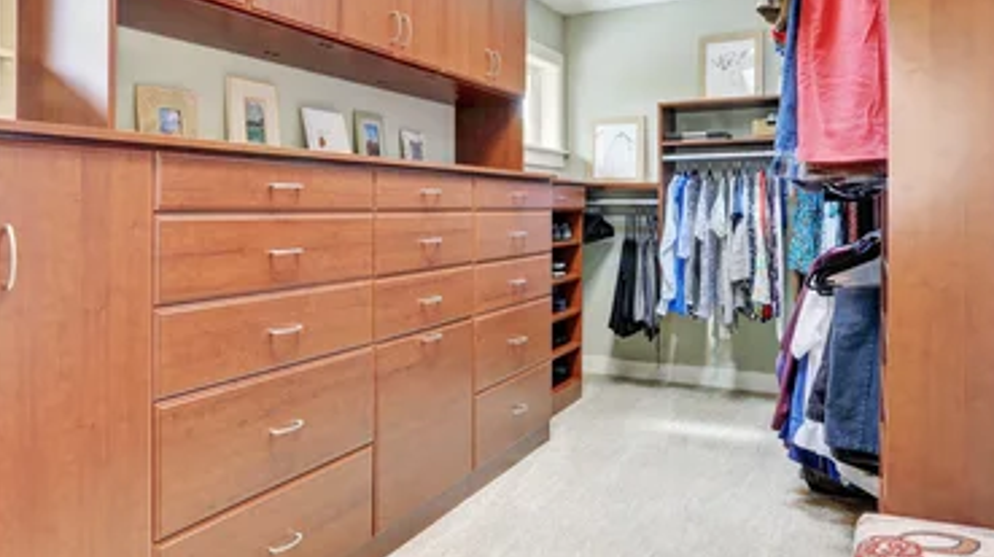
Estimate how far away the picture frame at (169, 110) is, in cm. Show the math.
Endpoints: (134, 110), (196, 110)
Real size ≈ 18.3 cm
Size in the image = 196 - 134 = 62 px
Focal length ≈ 710 px
Depth = focal length * real size / size in the image = 710 * 18.3 / 62 = 209.6 cm
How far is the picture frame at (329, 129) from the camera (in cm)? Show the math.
Endpoints: (302, 130), (349, 130)
Real size ≈ 17.8 cm
Size in the image = 349 - 302 = 47 px
Depth = focal length * real size / size in the image = 710 * 17.8 / 47 = 268.9 cm
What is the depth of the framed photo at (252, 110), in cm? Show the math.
Endpoints: (252, 79), (252, 143)
Real size ≈ 21.7 cm
Size in the image = 143 - 79 = 64 px
Depth = focal length * real size / size in the image = 710 * 21.7 / 64 = 240.7 cm
